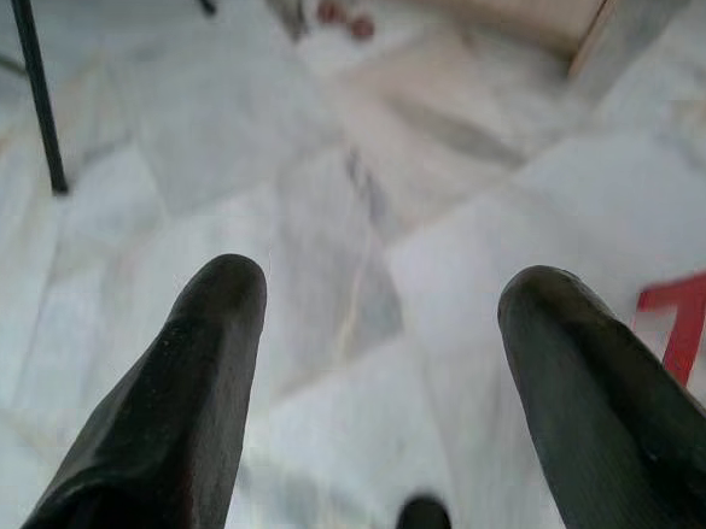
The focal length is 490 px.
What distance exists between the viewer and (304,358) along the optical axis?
0.688 m

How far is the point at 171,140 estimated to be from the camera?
83.9cm

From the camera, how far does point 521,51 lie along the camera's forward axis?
34.32 inches

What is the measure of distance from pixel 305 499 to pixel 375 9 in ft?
2.754

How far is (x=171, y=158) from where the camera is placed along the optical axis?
2.718 feet

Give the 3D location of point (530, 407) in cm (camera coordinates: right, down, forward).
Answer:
(3.4, 2.8, 9.3)

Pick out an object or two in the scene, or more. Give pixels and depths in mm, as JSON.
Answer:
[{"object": "marble floor", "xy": [322, 164], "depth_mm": 808}]

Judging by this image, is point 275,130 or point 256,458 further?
point 275,130

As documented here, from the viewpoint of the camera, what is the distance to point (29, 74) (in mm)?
703

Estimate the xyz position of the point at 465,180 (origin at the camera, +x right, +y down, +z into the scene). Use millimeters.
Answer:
(183, -138, 798)

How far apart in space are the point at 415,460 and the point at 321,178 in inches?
17.82

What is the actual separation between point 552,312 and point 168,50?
98.4 centimetres

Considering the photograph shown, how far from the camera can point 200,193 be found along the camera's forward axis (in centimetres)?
80.4

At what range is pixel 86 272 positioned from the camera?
2.523ft

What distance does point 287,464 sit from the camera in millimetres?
639

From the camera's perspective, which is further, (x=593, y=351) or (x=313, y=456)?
(x=313, y=456)

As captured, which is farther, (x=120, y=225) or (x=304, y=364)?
(x=120, y=225)

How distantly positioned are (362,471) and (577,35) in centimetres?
73.8
